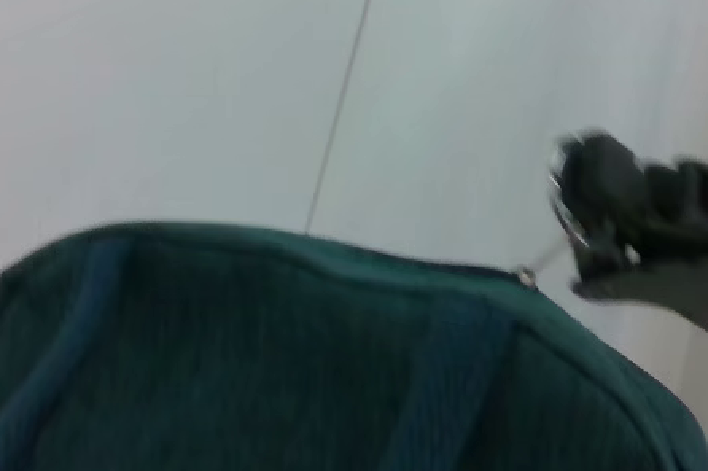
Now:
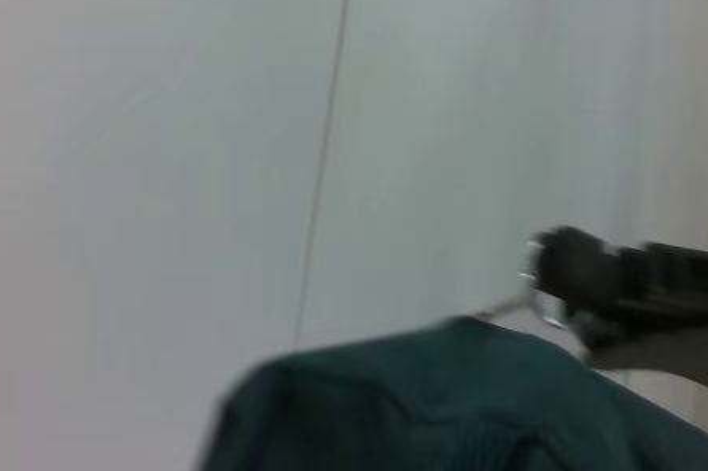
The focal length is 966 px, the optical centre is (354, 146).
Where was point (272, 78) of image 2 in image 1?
[303, 13]
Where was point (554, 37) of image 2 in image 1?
[587, 9]
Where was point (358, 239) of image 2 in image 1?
[370, 185]
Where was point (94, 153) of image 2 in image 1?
[119, 64]
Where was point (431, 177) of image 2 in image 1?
[449, 133]
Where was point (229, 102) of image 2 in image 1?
[258, 31]
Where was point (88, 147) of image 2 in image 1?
[114, 56]
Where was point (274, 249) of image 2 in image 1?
[286, 184]
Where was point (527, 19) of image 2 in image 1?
out of view
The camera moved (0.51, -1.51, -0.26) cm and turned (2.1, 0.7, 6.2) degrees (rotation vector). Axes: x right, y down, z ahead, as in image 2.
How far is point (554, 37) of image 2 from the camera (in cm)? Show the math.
Match in image 1: (587, 9)
Lens distortion: small
Corrected for the turn = (587, 9) rotated by (-2.1, -0.7, -6.2) degrees = (559, 22)
Disparity in y = 22 − 37 = -15 px
Pixels from centre = 22 − 146 = -124 px
Depth = (focal length × move down − pixels from centre × move ahead) / disparity = (966 × (-1.51) − (-124) × (-0.26)) / (-15) = (-1458.66 − 32.24) / (-15) = -1490.9 / (-15) = 99.4 cm
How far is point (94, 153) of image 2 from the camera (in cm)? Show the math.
Match in image 1: (119, 64)
Lens distortion: small
Corrected for the turn = (119, 64) rotated by (-2.1, -0.7, -6.2) degrees = (101, 126)
Disparity in y = 126 − 153 = -27 px
Pixels from centre = 126 − 146 = -20 px
Depth = (focal length × move down − pixels from centre × move ahead) / disparity = (966 × (-1.51) − (-20) × (-0.26)) / (-27) = (-1458.66 − 5.2) / (-27) = -1463.86 / (-27) = 54.2 cm
